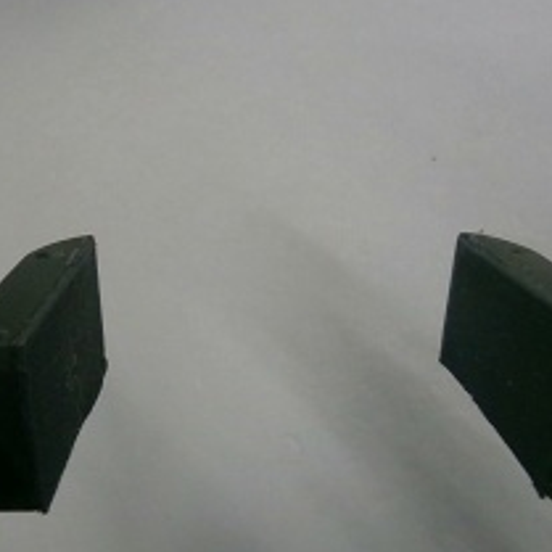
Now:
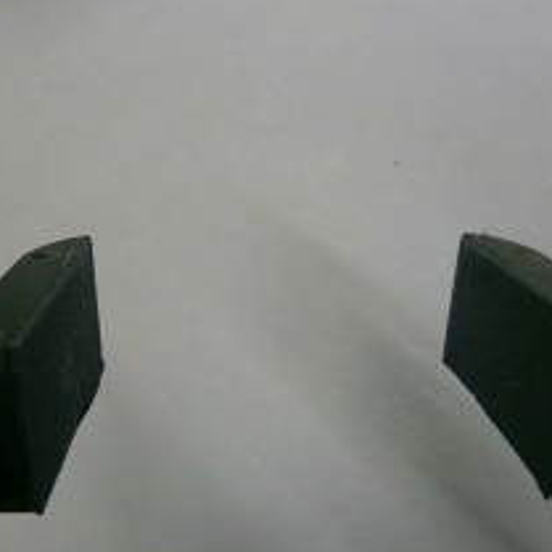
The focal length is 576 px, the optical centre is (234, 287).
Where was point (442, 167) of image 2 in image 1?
[491, 179]
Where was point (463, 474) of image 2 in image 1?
[518, 480]
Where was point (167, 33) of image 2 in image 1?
[209, 36]
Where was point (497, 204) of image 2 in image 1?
[547, 217]
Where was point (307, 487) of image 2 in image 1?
[363, 489]
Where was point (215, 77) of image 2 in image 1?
[259, 82]
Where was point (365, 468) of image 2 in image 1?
[421, 473]
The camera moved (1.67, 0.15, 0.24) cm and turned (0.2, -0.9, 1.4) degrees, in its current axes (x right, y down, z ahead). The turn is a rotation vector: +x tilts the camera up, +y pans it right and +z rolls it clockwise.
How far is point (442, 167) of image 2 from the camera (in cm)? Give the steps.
Match in image 1: (491, 179)
Lens distortion: small
Corrected for the turn = (491, 179) rotated by (-0.2, 0.9, -1.4) degrees = (499, 174)
Shift in x = 499 − 442 = 57 px
Pixels from centre = 499 − 234 = 265 px
Depth = (focal length × move right − pixels from centre × move ahead) / shift = (576 × 1.67 − 265 × 0.24) / 57 = (961.92 − 63.6) / 57 = 898.32 / 57 = 15.8 cm
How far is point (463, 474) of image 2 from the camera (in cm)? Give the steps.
Match in image 1: (518, 480)
Lens distortion: small
Corrected for the turn = (518, 480) rotated by (-0.2, 0.9, -1.4) degrees = (534, 477)
Shift in x = 534 − 463 = 71 px
Pixels from centre = 534 − 234 = 300 px
Depth = (focal length × move right − pixels from centre × move ahead) / shift = (576 × 1.67 − 300 × 0.24) / 71 = (961.92 − 72) / 71 = 889.92 / 71 = 12.5 cm
